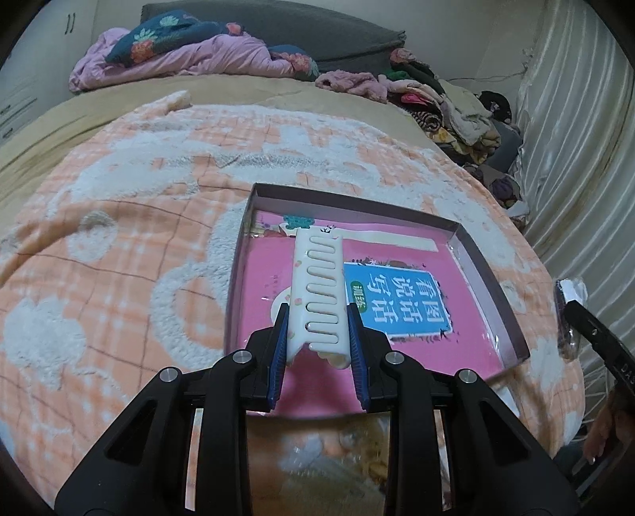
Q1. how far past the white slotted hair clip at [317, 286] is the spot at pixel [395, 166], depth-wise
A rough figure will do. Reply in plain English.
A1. 395 millimeters, approximately.

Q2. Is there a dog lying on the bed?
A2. No, there is no dog.

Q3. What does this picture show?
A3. A black gripper holds a white slotted plastic piece over a shallow box with a pink inside, on a bed covered with an orange-and-white blanket, with folded bedding and a pile of clothes behind it.

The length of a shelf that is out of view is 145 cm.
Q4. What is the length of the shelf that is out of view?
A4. The shelf is 145 cm long.

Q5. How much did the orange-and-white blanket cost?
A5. The photo can't tell.

